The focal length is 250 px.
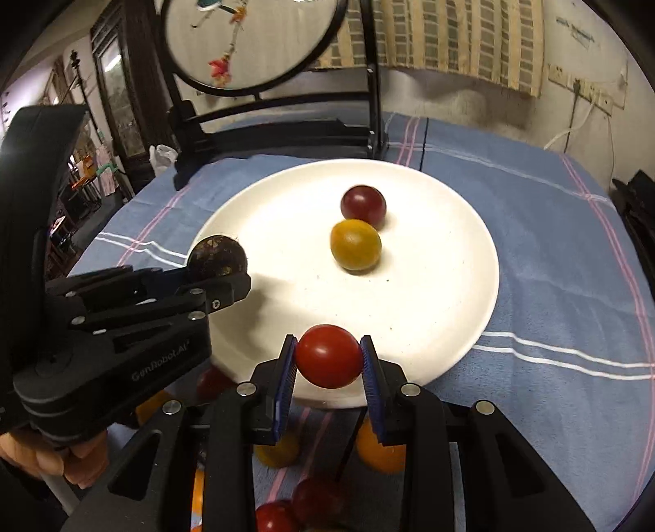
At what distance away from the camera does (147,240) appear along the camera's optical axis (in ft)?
0.918

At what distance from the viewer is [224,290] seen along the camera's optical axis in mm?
133

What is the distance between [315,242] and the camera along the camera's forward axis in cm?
22.7

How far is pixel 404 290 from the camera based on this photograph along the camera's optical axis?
0.183 metres

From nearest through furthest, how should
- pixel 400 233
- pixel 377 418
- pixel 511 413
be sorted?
pixel 377 418 → pixel 511 413 → pixel 400 233

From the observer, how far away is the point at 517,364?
0.134m

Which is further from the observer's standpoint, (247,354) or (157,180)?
(157,180)

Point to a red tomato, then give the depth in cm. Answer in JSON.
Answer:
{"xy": [328, 355], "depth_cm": 10.1}

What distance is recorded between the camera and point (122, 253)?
10.80 inches

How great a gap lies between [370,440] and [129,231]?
16.64 inches

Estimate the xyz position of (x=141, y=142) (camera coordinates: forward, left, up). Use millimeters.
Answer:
(1043, 1138, 824)

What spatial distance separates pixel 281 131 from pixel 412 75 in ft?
2.356

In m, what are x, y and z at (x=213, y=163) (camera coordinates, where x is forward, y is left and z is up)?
(0.395, 0.212, 0.211)

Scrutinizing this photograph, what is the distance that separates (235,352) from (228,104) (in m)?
1.317

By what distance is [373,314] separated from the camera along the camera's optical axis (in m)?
0.175

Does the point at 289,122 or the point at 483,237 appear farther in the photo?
the point at 289,122

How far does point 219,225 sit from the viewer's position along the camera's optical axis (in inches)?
9.01

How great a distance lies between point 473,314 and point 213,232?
9.02 inches
